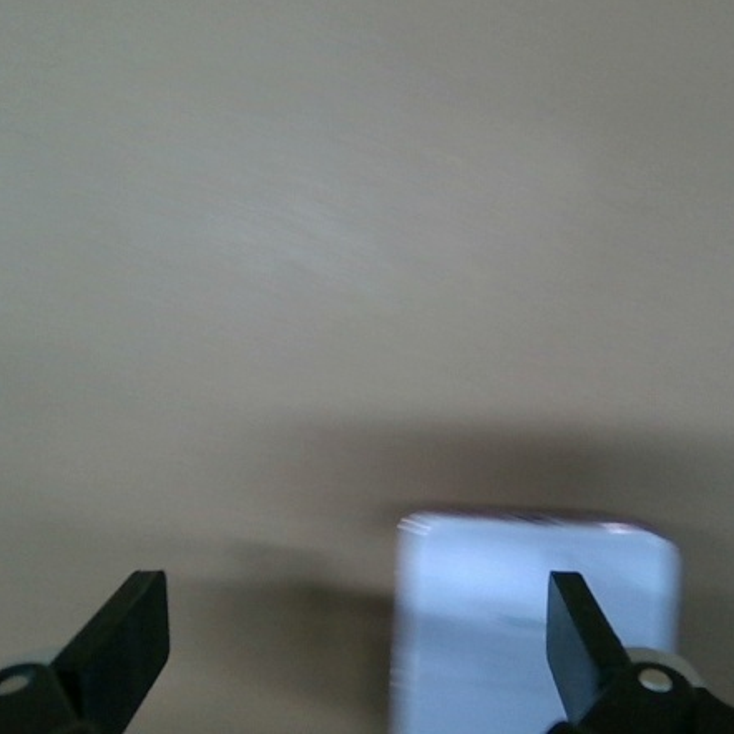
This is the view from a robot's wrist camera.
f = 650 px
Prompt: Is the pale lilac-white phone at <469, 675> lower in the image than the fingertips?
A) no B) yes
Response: B

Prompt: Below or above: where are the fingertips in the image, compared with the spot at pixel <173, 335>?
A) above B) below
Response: B

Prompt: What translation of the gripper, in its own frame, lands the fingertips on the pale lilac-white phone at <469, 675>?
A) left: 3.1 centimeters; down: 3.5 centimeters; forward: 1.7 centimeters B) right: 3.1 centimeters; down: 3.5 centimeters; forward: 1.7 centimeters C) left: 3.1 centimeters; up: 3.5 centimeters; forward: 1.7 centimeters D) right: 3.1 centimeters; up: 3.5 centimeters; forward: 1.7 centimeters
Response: B

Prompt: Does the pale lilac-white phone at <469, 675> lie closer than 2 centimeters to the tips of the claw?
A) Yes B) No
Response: B

